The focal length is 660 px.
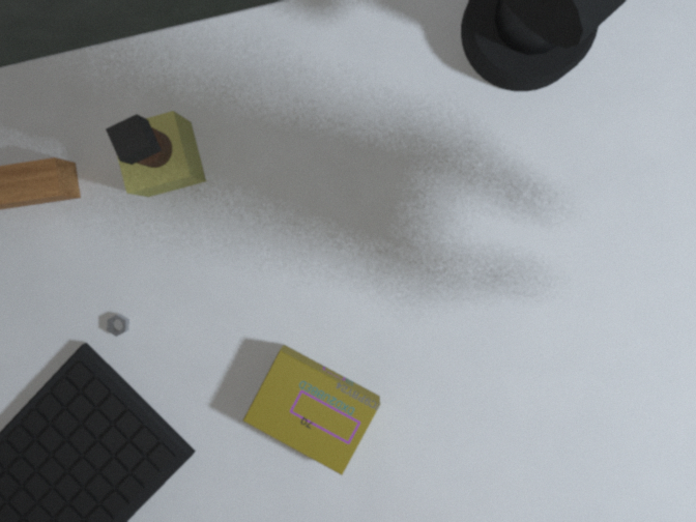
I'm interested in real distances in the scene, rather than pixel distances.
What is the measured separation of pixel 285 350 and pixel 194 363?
0.273ft

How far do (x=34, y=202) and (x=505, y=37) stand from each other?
1.278 ft

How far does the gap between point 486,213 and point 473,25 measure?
0.143 meters

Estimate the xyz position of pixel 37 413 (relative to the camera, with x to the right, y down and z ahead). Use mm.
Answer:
(-258, 127, 530)

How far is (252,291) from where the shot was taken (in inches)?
21.18

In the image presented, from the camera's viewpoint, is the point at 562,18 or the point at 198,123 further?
the point at 198,123

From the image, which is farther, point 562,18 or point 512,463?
point 512,463

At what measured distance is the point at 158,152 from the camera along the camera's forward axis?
0.460 m

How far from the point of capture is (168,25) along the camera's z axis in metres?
1.254

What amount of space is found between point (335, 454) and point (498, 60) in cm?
32.2

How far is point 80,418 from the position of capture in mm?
529

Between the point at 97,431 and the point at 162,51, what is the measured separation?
12.53 inches

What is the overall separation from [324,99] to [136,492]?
35.7 centimetres

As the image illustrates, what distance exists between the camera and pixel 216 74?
531 mm

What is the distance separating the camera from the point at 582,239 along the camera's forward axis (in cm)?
52.9

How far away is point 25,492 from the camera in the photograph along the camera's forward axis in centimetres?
53.3

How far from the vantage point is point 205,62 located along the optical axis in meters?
0.531

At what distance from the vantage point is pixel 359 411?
51.0cm

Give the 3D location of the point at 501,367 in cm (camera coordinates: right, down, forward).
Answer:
(12.3, 8.5, 53.5)

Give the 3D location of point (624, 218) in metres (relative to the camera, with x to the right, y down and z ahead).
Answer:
(0.215, -0.034, 0.527)
